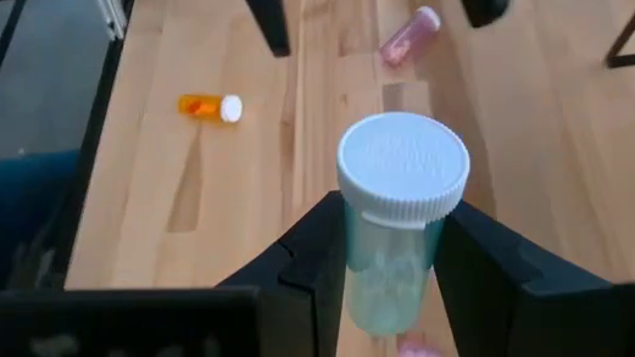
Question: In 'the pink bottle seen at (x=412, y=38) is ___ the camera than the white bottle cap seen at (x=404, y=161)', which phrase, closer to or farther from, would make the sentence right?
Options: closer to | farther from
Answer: farther from

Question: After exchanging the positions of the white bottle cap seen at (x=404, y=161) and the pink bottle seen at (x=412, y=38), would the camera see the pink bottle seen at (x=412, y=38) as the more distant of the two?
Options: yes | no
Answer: no

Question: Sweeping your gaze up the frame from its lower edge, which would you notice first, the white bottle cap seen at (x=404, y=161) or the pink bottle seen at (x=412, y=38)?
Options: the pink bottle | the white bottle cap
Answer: the white bottle cap

